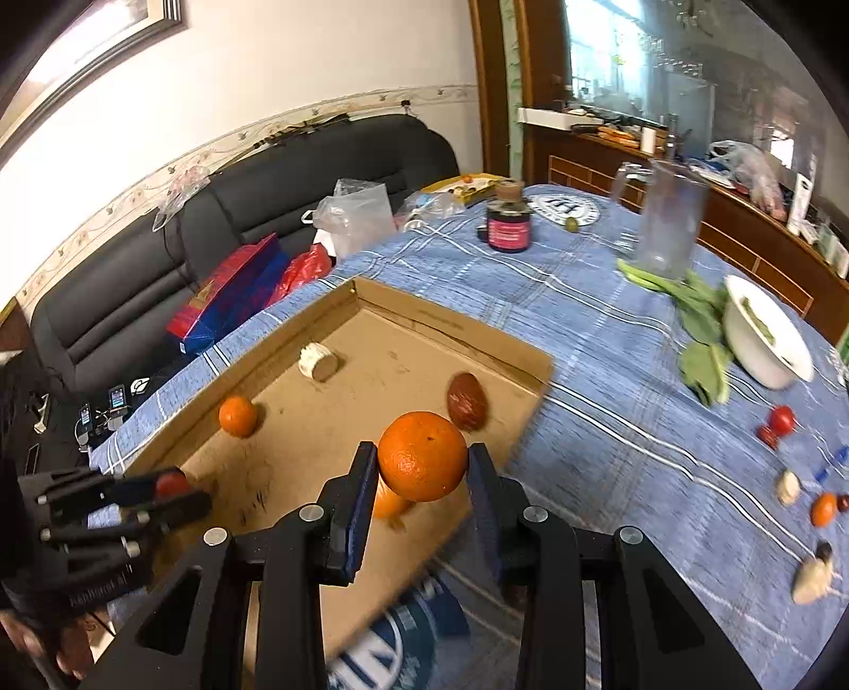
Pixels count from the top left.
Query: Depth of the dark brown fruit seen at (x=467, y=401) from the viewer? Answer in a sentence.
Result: The dark brown fruit seen at (x=467, y=401) appears at a camera distance of 20.9 centimetres.
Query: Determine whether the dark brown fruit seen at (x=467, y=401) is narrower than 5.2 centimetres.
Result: yes
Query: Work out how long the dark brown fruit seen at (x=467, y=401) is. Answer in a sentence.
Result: At full length, the dark brown fruit seen at (x=467, y=401) measures close to 4.0 centimetres.
